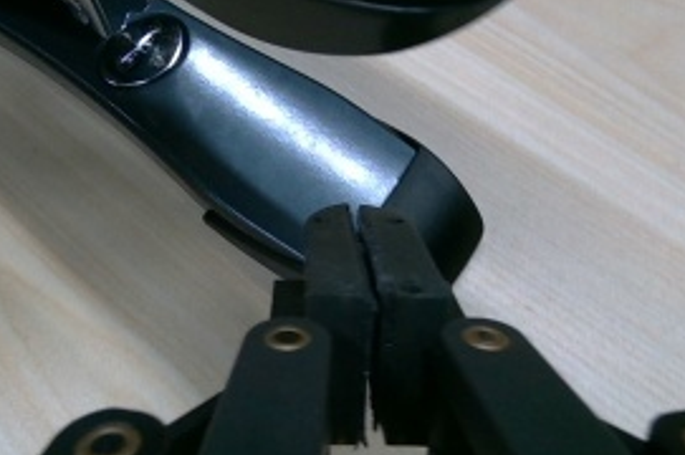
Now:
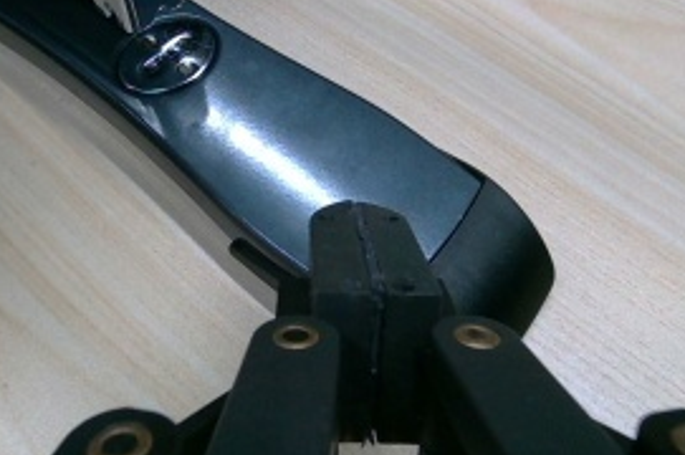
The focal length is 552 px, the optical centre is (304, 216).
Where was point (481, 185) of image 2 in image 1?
[416, 153]
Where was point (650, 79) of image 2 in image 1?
[586, 40]
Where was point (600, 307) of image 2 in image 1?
[526, 250]
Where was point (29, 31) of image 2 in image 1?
[21, 34]
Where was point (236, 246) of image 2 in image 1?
[210, 217]
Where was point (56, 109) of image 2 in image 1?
[51, 102]
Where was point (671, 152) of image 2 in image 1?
[600, 108]
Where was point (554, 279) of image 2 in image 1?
[487, 228]
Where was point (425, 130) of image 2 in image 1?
[377, 100]
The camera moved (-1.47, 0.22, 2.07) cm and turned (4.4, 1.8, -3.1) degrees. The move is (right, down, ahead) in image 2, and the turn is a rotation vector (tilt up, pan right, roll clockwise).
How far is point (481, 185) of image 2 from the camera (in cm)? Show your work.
Same point in image 1: (416, 153)
Lens distortion: small
Without the rotation = (416, 153) rotated by (-4.4, -1.8, 3.1) degrees = (400, 201)
Parallax in x = 400 − 481 = -81 px
Pixels from centre = 400 − 304 = 96 px
Depth = (focal length × move right − pixels from centre × move ahead) / parallax = (552 × (-1.47) − 96 × 2.07) / (-81) = (-811.44 − 198.72) / (-81) = -1010.16 / (-81) = 12.5 cm
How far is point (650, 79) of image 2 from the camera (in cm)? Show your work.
Same point in image 1: (586, 40)
Lens distortion: small
Without the rotation = (586, 40) rotated by (-4.4, -1.8, 3.1) degrees = (567, 102)
Parallax in x = 567 − 650 = -83 px
Pixels from centre = 567 − 304 = 263 px
Depth = (focal length × move right − pixels from centre × move ahead) / parallax = (552 × (-1.47) − 263 × 2.07) / (-83) = (-811.44 − 544.41) / (-83) = -1355.85 / (-83) = 16.3 cm
